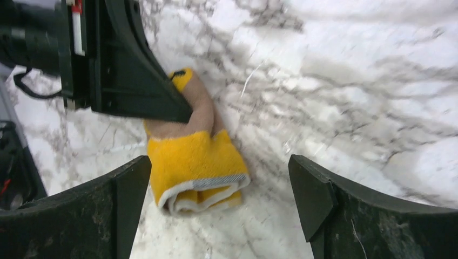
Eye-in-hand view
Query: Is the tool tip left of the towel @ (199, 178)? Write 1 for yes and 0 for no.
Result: 0
